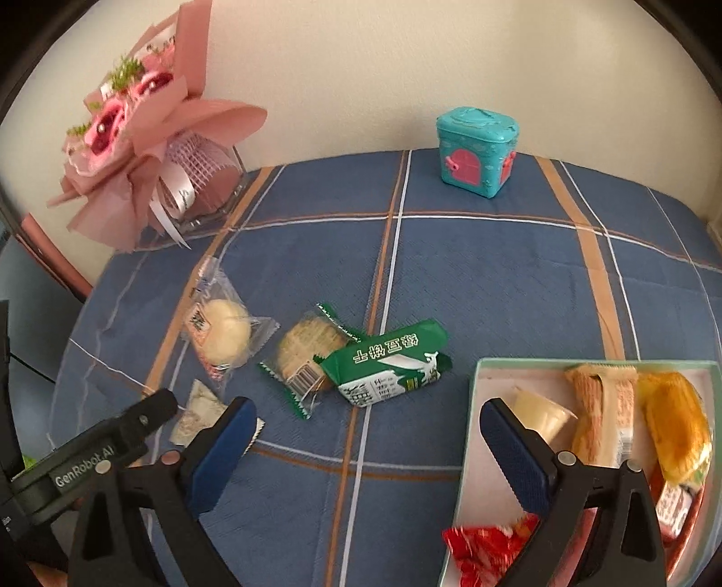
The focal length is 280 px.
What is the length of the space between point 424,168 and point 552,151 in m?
0.212

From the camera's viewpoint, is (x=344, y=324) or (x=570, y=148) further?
(x=570, y=148)

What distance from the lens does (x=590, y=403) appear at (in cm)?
11.9

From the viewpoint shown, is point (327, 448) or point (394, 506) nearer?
point (394, 506)

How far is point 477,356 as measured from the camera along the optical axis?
0.619 feet

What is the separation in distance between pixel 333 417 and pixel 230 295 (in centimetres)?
13.4

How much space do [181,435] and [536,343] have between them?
29.4 centimetres

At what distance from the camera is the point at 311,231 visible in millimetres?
285

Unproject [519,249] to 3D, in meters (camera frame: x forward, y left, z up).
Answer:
(0.226, -0.143, 0.063)

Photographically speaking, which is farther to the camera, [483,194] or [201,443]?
[483,194]

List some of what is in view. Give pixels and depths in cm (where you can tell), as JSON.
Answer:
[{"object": "pale green tray", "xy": [474, 434]}, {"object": "pink wrapped bouquet", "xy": [149, 136]}, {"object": "teal toy box", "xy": [476, 151], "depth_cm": 22.9}]

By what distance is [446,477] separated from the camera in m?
0.153

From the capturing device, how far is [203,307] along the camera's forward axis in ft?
0.635

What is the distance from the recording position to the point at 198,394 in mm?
203

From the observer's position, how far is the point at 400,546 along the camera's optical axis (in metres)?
0.134

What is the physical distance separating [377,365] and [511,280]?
5.59 inches

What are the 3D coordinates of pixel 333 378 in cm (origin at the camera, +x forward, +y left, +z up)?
(15.6, 1.8, -3.5)

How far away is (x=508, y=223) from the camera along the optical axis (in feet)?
0.799
